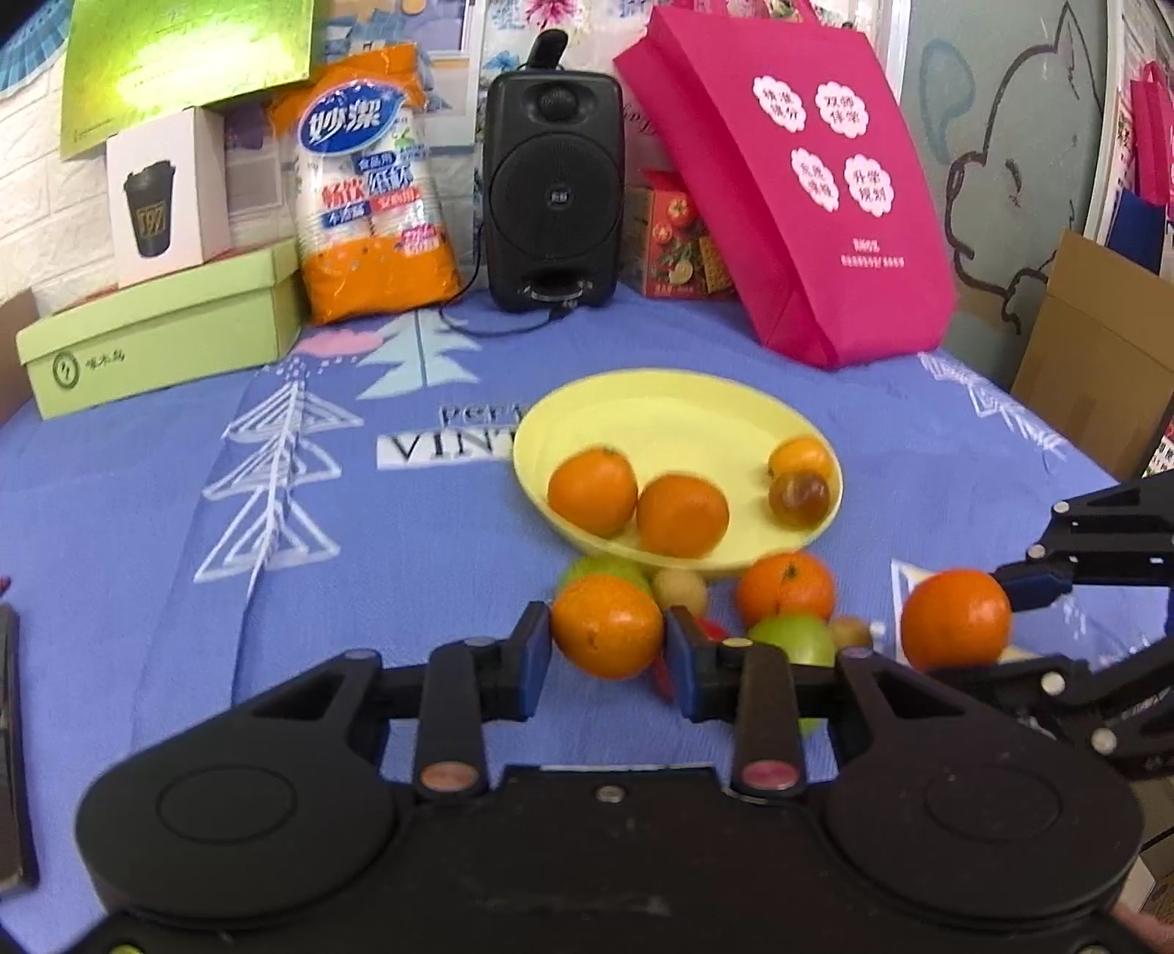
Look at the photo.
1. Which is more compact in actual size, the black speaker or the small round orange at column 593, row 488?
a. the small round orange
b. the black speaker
a
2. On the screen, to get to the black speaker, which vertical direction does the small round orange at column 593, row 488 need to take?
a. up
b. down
a
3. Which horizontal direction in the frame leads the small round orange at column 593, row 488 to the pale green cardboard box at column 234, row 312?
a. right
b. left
b
